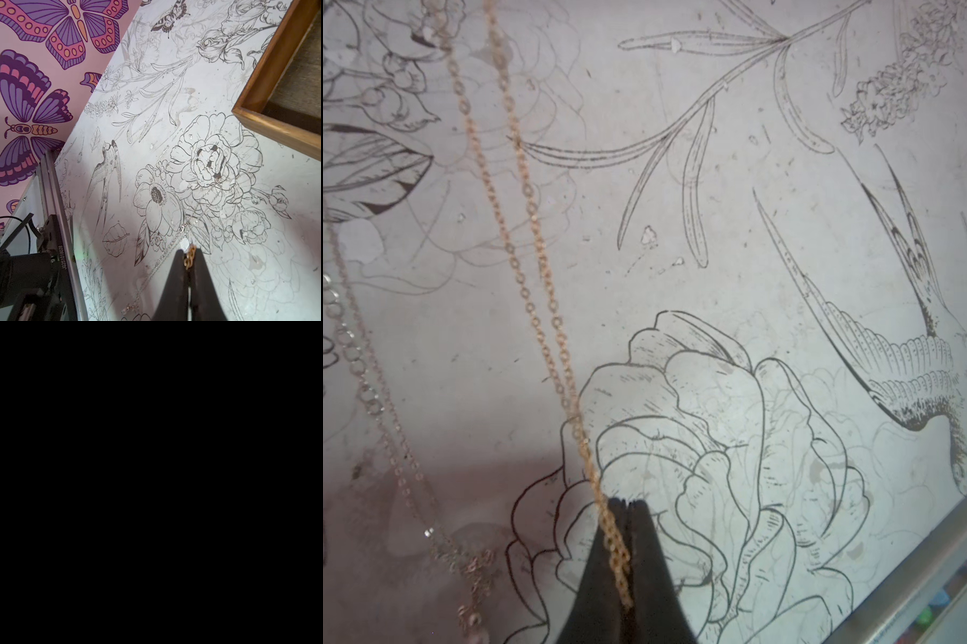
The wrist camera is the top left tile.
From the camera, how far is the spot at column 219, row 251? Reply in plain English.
Maybe 16.1 cm.
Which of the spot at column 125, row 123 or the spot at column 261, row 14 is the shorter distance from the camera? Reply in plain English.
Going with the spot at column 261, row 14.
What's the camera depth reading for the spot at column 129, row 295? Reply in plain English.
About 22.4 cm from the camera.
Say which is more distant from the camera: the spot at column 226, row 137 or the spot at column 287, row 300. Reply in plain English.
The spot at column 226, row 137 is the farther one.
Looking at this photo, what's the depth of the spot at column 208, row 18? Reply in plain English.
The spot at column 208, row 18 sits about 24.3 cm away.
